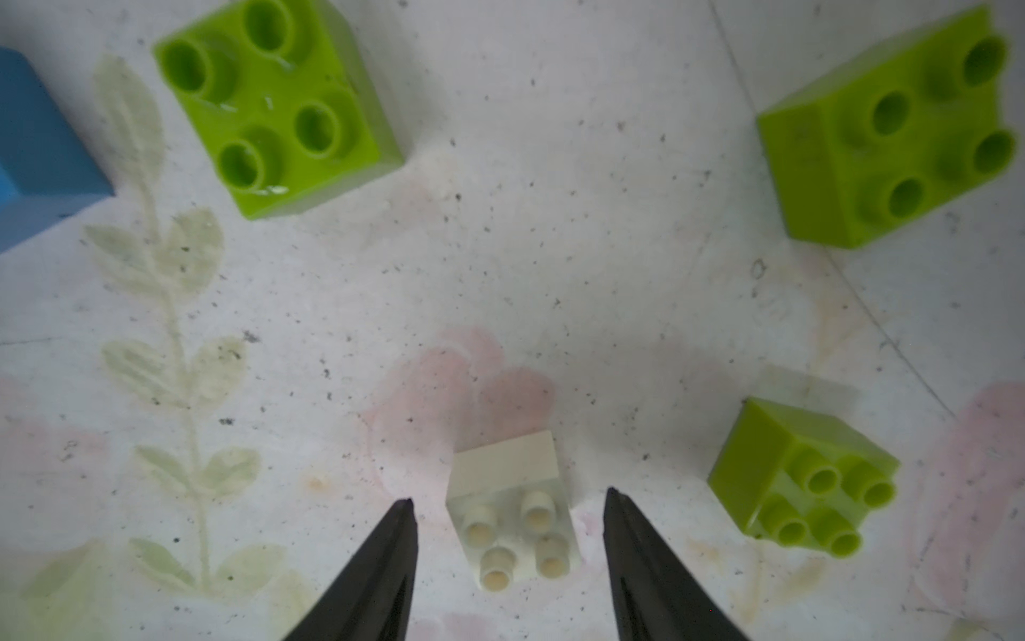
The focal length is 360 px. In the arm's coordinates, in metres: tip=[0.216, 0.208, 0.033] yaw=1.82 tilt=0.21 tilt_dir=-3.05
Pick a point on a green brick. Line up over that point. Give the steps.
Green brick: at (891, 137)
Where the gripper would land: (509, 521)
Error right in the picture: about 0.073 m
Error up in the picture: about 0.088 m
Picture right, in the arm's axes = (cos(yaw), sin(yaw)) = (cos(1.82), sin(1.82)) = (-0.247, 0.969)
Picture up, in the arm's axes = (-sin(yaw), cos(yaw)) = (-0.969, -0.247)
Move = error right * picture right + error up * picture up = 0.073 * (-0.247, 0.969) + 0.088 * (-0.969, -0.247) = (-0.103, 0.049) m
Target = tip + move = (0.216, 0.208) + (-0.103, 0.049) = (0.113, 0.257) m
Length of the move = sqrt((-0.103)^2 + 0.049^2) = 0.114 m
Lined up before moving (within 0.02 m)? 0.114 >= 0.02, so no
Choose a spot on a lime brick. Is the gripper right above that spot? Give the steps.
Lime brick: at (798, 479)
Where the gripper would land: (509, 521)
Error right in the picture: about 0.076 m
Error up in the picture: about 0.012 m
Picture right, in the arm's axes = (cos(yaw), sin(yaw)) = (cos(1.82), sin(1.82)) = (-0.247, 0.969)
Picture up, in the arm's axes = (-sin(yaw), cos(yaw)) = (-0.969, -0.247)
Move = error right * picture right + error up * picture up = 0.076 * (-0.247, 0.969) + 0.012 * (-0.969, -0.247) = (-0.030, 0.071) m
Target = tip + move = (0.216, 0.208) + (-0.030, 0.071) = (0.186, 0.279) m
Length of the move = sqrt((-0.030)^2 + 0.071^2) = 0.077 m
Lined up (within 0.02 m)? 0.077 >= 0.02, so no
